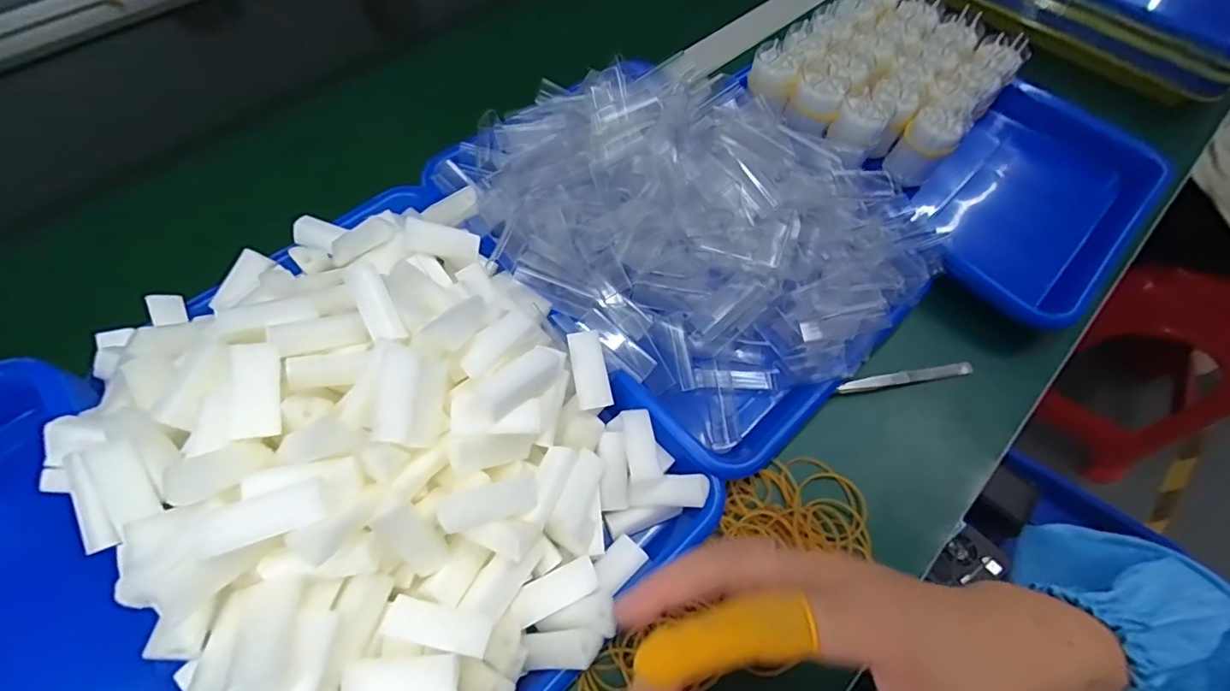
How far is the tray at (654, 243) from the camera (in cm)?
38.9
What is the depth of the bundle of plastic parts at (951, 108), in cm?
46.6
